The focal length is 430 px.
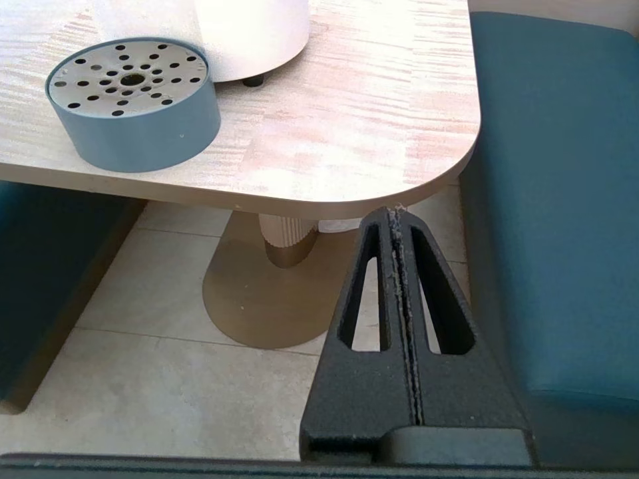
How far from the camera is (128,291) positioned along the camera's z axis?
114.2cm

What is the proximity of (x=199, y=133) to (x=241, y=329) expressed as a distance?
30.88 inches

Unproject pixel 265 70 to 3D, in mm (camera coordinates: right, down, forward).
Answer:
(-51, -162, 413)

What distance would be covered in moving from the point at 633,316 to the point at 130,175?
67.5 cm

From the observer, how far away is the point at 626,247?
2.204 feet

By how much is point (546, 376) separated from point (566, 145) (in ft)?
1.702

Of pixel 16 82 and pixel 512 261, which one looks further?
pixel 512 261

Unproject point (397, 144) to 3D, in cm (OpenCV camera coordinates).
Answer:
(6.8, -8.3, 36.8)

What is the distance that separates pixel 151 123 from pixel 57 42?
0.865 feet

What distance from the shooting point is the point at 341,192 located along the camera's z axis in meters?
0.330

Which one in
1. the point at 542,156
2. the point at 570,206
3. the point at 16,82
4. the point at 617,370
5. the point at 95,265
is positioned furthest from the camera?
the point at 95,265

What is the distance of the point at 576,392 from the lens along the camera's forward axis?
0.543 meters

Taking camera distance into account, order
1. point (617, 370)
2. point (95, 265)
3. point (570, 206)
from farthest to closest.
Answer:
point (95, 265)
point (570, 206)
point (617, 370)

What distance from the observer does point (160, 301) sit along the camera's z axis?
1.123 metres

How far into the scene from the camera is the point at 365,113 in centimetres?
39.9

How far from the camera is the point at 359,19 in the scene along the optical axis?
0.529 metres

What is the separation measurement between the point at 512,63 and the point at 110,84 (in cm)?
102.9

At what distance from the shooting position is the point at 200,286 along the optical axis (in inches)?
45.35

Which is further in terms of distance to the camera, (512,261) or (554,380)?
(512,261)

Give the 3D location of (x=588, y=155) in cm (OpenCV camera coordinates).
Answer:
(54.4, -17.1, 82.5)

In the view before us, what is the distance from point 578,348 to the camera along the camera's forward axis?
56.4 cm

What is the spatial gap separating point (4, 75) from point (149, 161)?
0.227m
